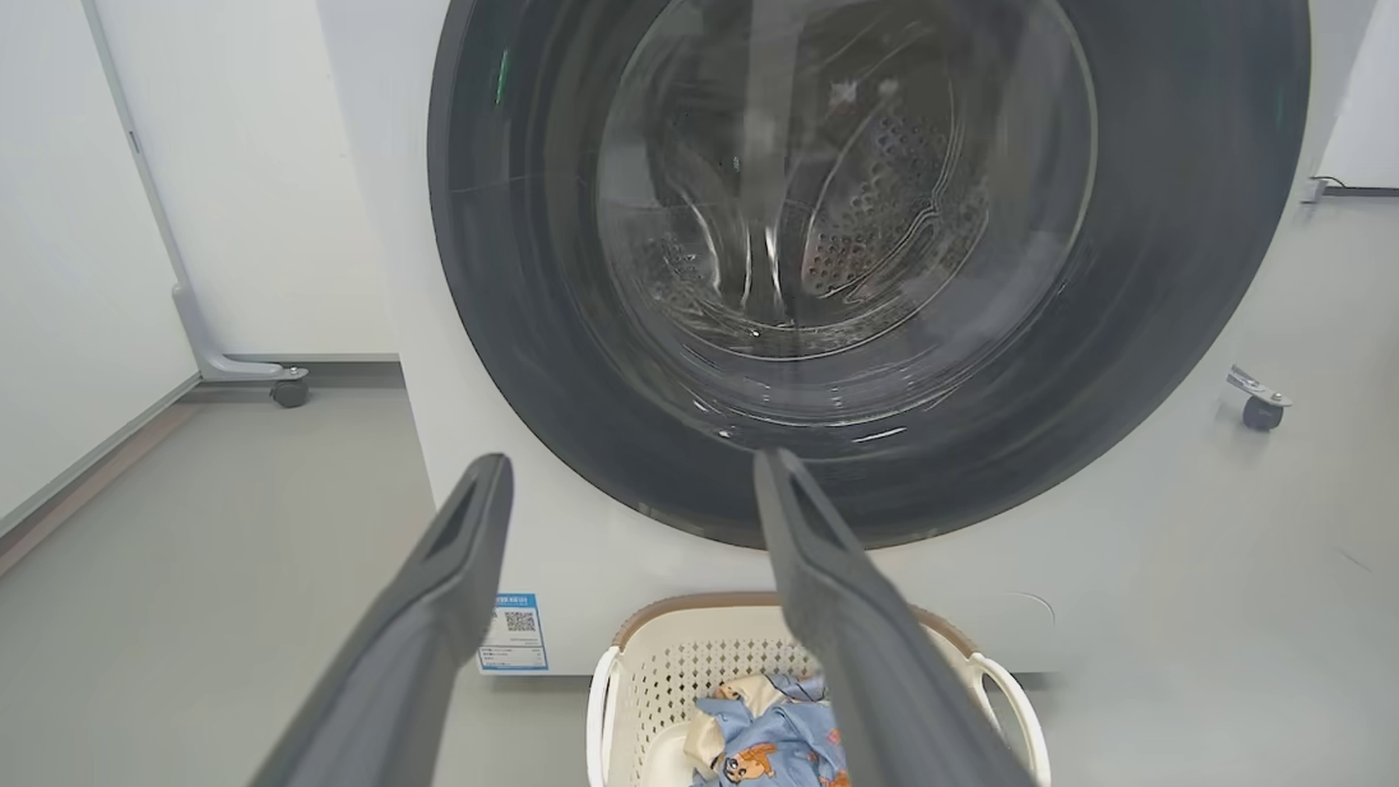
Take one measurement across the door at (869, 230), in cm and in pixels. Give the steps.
True size ≈ 46.7 cm
Edge pixels: (434, 230), (1275, 230)
Apparent size = 1275 − 434 = 841 px
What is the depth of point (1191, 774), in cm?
50.3
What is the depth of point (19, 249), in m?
0.762
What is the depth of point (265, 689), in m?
0.615
